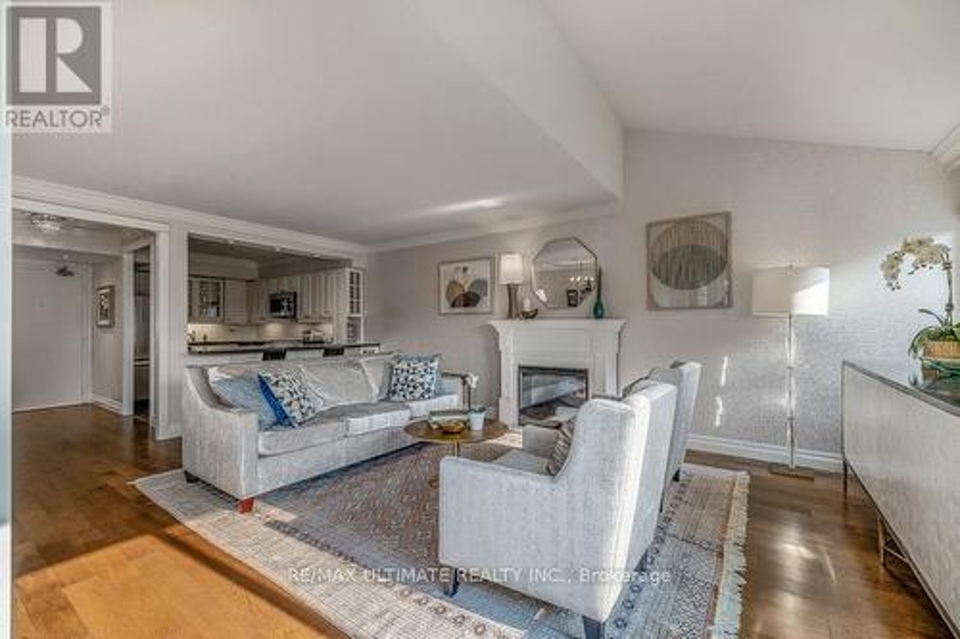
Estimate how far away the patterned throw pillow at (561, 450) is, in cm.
177.1
